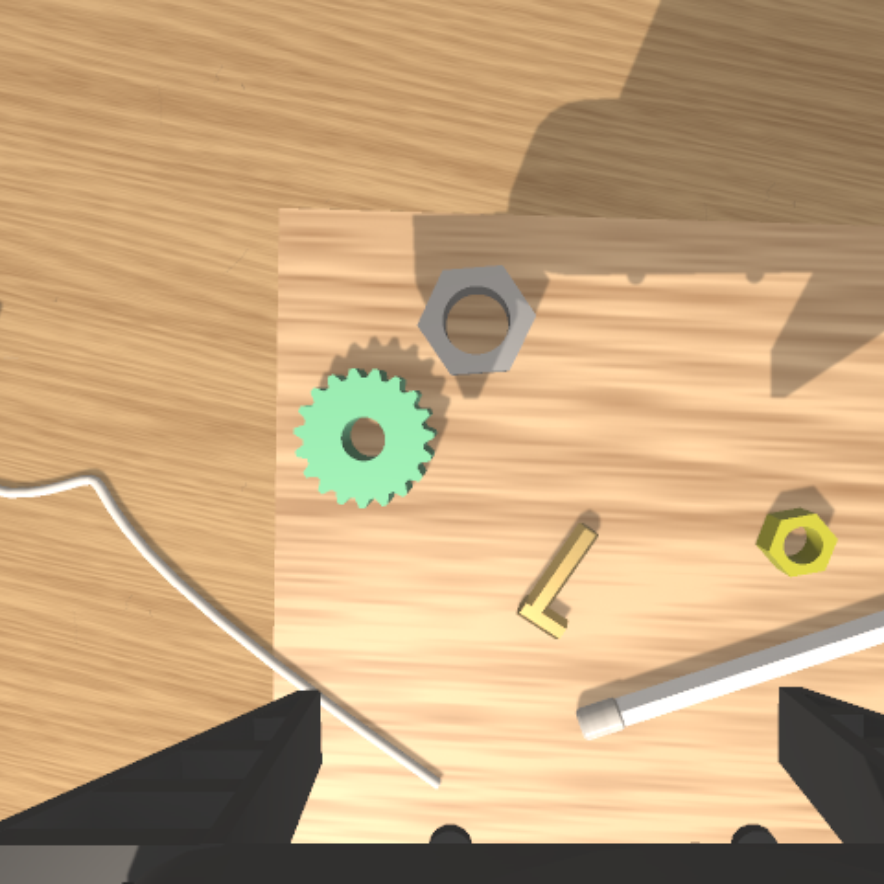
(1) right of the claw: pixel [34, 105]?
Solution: No
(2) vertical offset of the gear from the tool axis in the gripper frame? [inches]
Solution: up by 2.0
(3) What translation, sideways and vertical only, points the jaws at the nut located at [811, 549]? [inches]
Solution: right by 3.8, then up by 0.6
